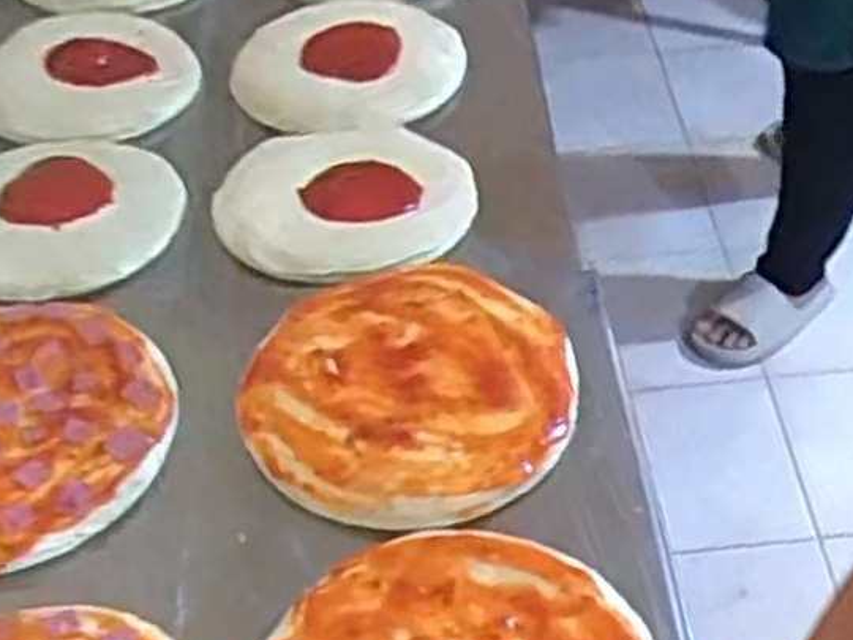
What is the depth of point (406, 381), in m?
0.72
